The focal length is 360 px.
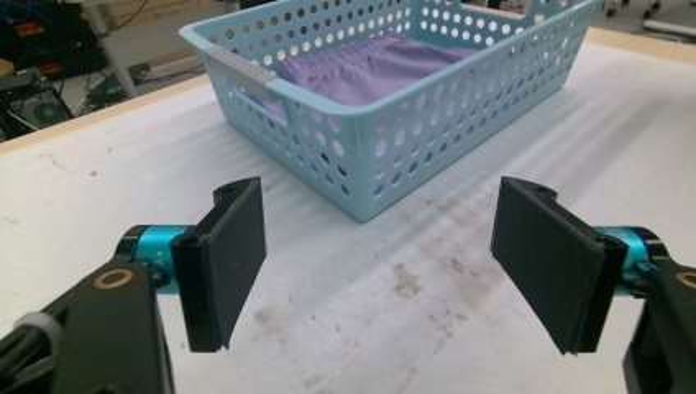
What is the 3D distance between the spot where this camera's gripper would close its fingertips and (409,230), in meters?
0.113

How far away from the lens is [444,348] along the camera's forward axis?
0.165m

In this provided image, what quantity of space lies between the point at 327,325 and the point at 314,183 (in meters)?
0.101

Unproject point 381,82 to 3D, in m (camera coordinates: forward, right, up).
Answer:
(0.327, 0.031, 0.105)

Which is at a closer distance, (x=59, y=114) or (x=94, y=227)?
(x=94, y=227)

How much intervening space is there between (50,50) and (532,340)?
2761 millimetres

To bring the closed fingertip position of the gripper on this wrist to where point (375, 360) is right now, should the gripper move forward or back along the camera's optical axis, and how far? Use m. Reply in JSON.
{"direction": "forward", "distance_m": 0.051}

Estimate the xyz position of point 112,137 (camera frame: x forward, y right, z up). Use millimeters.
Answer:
(326, -217, 55)

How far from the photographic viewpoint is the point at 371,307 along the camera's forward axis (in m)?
0.182

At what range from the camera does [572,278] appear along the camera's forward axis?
0.252ft

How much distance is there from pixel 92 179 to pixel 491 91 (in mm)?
307

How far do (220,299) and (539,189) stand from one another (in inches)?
3.37

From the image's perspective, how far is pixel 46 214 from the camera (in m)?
0.252

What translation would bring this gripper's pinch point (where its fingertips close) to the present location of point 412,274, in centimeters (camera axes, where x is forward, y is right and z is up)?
(8.4, 2.6, -4.1)

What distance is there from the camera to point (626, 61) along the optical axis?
15.15 inches

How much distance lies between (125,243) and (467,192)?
20.8 centimetres

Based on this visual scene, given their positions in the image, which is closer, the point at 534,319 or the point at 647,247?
the point at 647,247

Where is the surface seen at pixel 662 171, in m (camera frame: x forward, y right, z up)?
(0.248, 0.221, 0.018)

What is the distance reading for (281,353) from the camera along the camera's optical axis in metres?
0.168

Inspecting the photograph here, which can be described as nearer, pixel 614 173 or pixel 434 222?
pixel 434 222

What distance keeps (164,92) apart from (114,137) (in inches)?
4.41

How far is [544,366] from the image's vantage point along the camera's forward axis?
156 mm

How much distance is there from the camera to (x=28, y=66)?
6.654ft

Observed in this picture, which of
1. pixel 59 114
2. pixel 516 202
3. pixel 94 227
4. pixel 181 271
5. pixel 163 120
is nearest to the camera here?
pixel 181 271

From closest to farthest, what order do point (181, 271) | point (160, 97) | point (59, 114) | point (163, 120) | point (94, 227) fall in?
point (181, 271), point (94, 227), point (163, 120), point (160, 97), point (59, 114)

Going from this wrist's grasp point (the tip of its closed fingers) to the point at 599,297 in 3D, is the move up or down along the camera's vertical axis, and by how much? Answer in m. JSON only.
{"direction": "down", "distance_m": 0.019}

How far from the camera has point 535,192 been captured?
0.094 m
